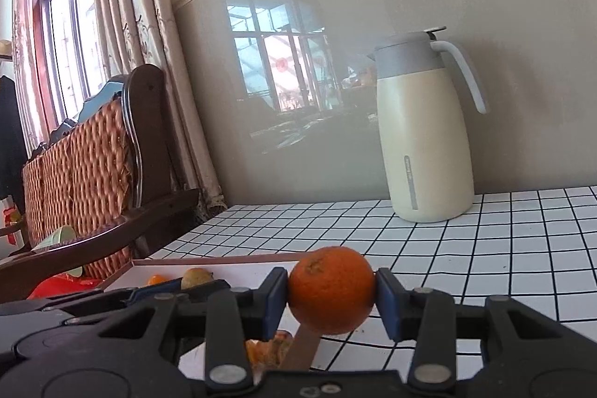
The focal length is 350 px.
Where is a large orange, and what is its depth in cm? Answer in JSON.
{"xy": [330, 283], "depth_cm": 11.7}
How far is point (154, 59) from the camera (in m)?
0.759
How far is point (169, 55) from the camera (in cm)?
74.4
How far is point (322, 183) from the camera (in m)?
0.725
